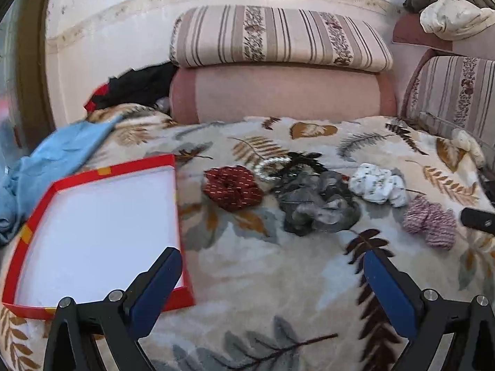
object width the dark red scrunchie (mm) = 62
